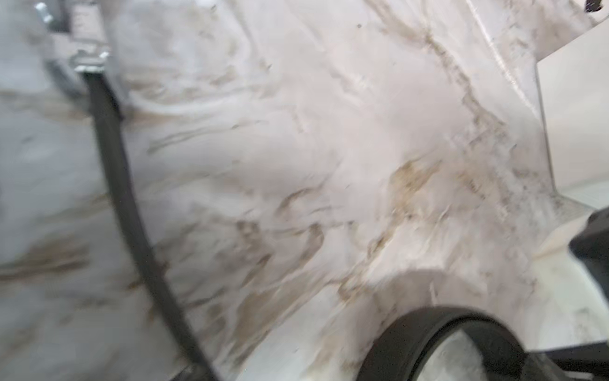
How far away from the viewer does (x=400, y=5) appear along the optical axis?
24.3 centimetres

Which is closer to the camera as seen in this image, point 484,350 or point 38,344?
point 38,344

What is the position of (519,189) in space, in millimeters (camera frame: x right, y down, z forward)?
(190, -1, 252)

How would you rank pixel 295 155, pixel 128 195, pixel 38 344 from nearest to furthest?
1. pixel 38 344
2. pixel 128 195
3. pixel 295 155

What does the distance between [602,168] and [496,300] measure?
0.160 meters

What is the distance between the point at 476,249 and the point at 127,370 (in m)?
0.208

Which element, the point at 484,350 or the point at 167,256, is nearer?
the point at 167,256

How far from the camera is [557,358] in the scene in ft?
0.507

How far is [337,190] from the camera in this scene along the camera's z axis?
17.8cm

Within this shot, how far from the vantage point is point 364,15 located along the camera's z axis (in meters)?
0.223

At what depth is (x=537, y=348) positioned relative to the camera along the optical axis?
0.698 ft

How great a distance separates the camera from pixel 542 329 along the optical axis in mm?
220

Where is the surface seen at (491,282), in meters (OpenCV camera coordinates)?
(0.136, 0.063, 0.210)

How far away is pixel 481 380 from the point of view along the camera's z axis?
0.606 ft

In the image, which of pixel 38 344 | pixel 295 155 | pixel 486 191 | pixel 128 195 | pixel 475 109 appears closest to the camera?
pixel 38 344

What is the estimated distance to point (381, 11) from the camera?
0.760 ft

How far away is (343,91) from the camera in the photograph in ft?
0.650

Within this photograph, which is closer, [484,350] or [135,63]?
[135,63]

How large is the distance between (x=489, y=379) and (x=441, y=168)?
13.6 centimetres

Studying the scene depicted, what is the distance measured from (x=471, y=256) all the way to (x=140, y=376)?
19.8cm

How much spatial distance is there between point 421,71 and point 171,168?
18.7cm

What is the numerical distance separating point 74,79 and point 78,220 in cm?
5.4

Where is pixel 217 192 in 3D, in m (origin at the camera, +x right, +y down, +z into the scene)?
(-0.038, 0.001, 0.153)
